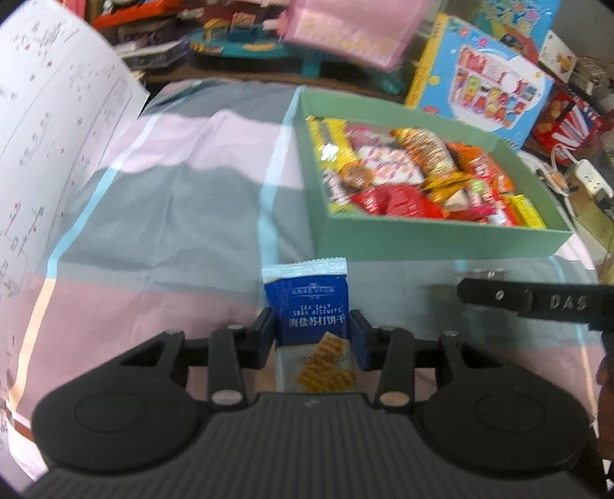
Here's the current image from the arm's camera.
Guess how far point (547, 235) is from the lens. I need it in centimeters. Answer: About 26.7 cm.
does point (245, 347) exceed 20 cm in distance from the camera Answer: No.
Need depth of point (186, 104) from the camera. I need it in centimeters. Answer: About 38.9 cm.
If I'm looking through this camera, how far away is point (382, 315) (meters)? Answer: About 0.222 m.
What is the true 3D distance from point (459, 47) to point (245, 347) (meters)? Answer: About 0.580 m.
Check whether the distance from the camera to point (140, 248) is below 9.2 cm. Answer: No.
